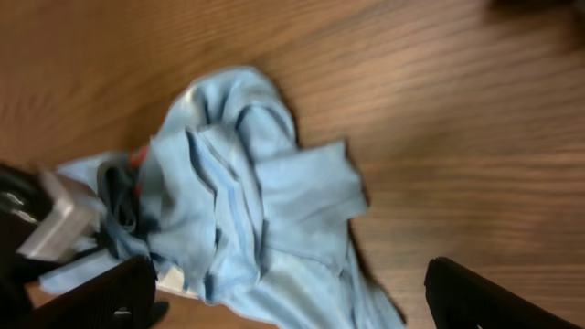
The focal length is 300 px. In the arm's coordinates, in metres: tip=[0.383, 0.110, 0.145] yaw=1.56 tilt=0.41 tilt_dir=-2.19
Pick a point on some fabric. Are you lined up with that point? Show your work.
Fabric: pixel (252, 200)
Where the gripper would land: (353, 173)
Error right in the picture: about -0.075 m
Error up in the picture: about -0.023 m
Picture right, in the arm's axes = (cos(yaw), sin(yaw)) = (cos(1.56), sin(1.56)) = (0.011, 1.000)
Picture up, in the arm's axes = (-sin(yaw), cos(yaw)) = (-1.000, 0.011)
Move = error right * picture right + error up * picture up = -0.075 * (0.011, 1.000) + (-0.023) * (-1.000, 0.011) = (0.022, -0.075) m
Target = tip + move = (0.383, 0.110) + (0.022, -0.075) = (0.405, 0.035) m
Distance to move = sqrt(0.022^2 + (-0.075)^2) = 0.078 m
Lined up (within 0.02 m)? 0.078 >= 0.02, so no
